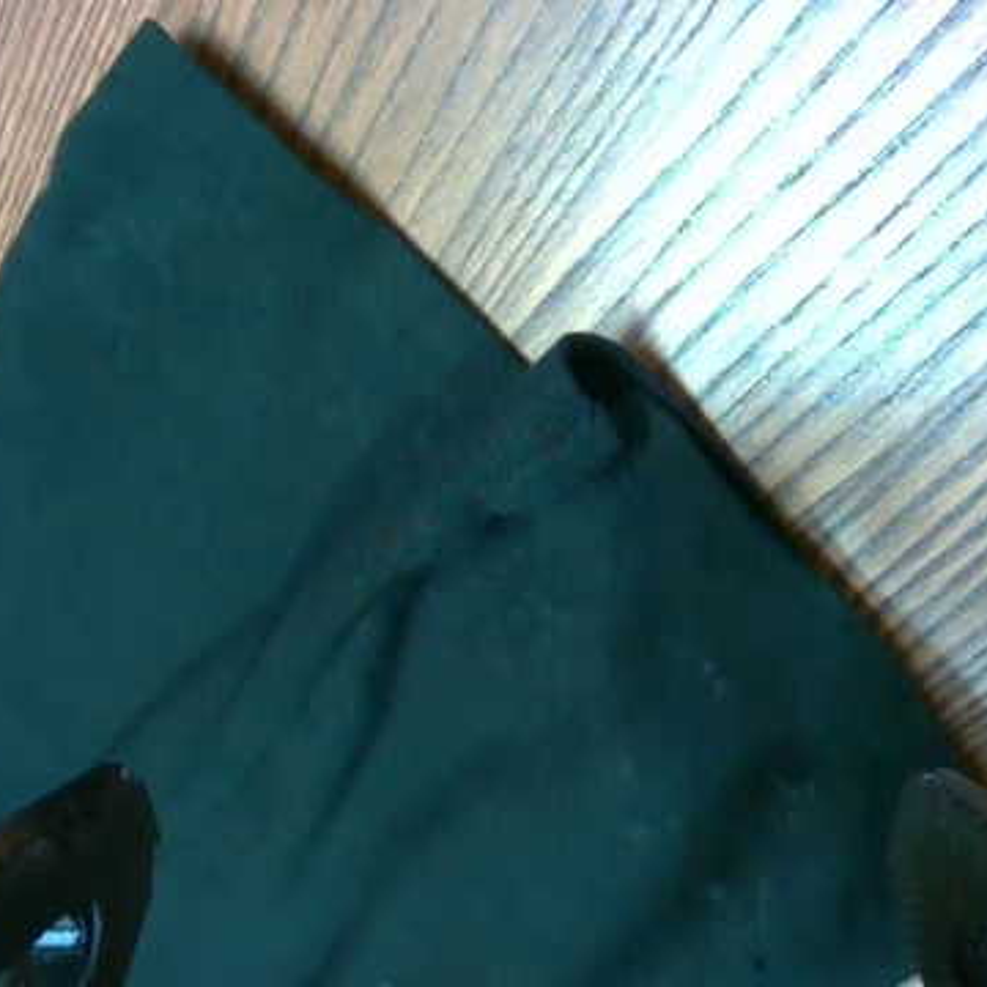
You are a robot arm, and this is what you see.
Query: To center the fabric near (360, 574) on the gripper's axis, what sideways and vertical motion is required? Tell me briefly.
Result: Move 0.039 metres to the left and 0.036 metres down.
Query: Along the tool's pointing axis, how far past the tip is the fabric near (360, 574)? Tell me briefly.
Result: The fabric is 0.115 metres ahead.
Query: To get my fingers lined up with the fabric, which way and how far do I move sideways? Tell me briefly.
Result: 0.039 metres to the left or so.
